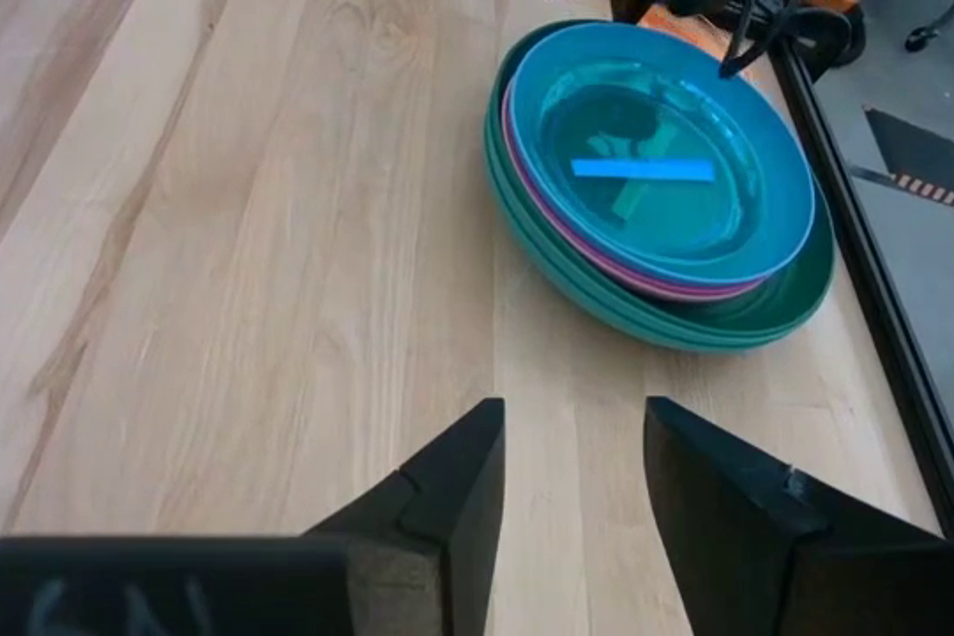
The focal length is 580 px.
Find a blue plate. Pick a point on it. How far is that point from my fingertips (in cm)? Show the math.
Where the fingertips would meet: at (572, 420), depth ≈ 10.9 cm
Blue plate: at (622, 96), depth ≈ 36.5 cm
Forward = object depth − fingertip depth = 36.5 − 10.9 = 25.6 cm
Right of the fingertips ≈ 5.7 cm
Down from the fingertips ≈ -16.2 cm
Total distance = √(forward² + right² + down²) = √(25.6² + 5.7² + (-16.2)²) = 30.8 cm
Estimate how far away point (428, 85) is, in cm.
40.0
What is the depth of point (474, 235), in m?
0.353
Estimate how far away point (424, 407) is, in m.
0.293
